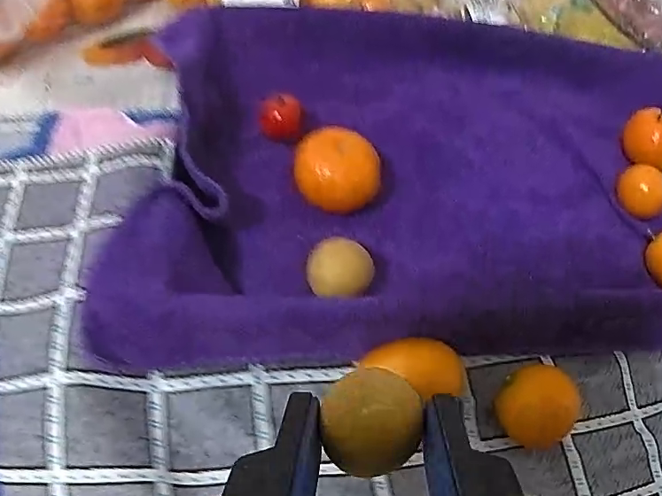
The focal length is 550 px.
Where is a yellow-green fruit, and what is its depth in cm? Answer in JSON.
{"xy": [371, 414], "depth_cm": 11.2}
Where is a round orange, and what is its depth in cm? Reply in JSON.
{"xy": [337, 166], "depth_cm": 24.2}
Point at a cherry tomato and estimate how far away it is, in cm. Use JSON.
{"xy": [278, 118], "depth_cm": 27.0}
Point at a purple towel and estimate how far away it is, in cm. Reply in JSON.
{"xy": [500, 237], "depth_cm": 27.1}
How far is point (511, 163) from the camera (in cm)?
30.2
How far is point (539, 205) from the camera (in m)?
0.288
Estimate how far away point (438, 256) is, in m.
0.257
